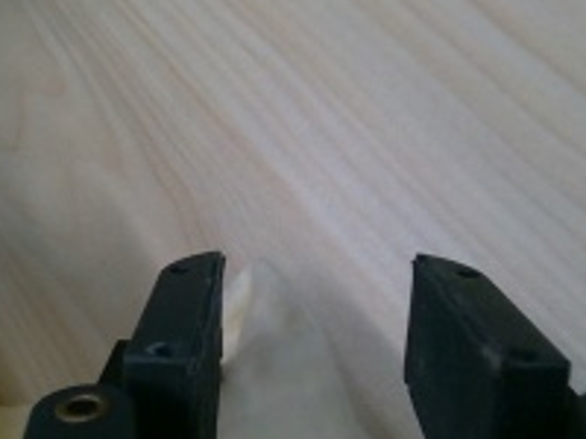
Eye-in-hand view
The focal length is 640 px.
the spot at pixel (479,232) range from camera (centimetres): 16
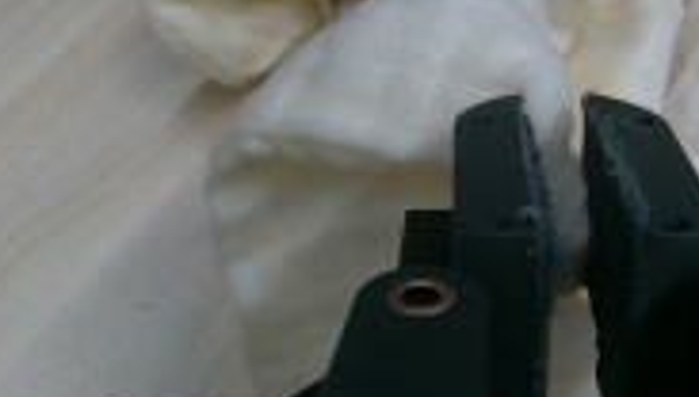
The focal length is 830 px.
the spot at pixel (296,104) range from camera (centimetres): 9
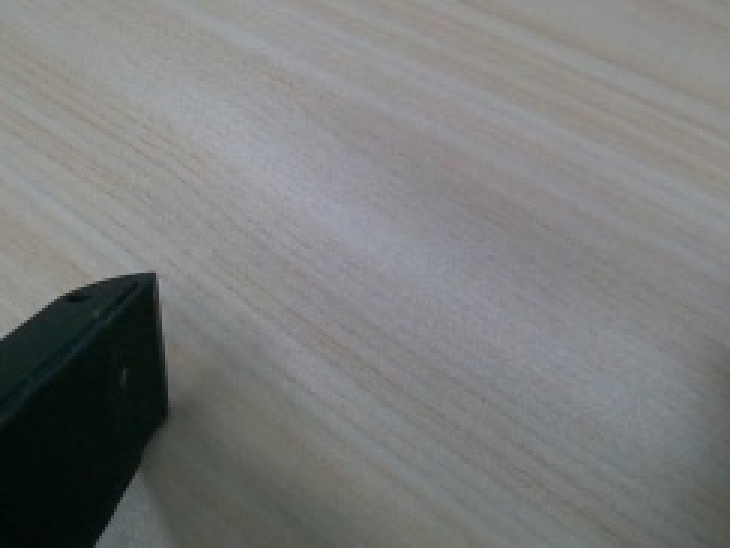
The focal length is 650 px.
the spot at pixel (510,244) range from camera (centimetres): 11
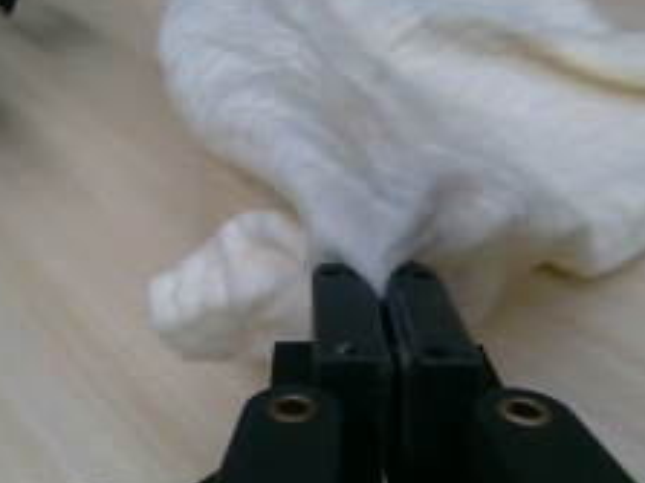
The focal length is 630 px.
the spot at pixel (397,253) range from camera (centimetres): 11
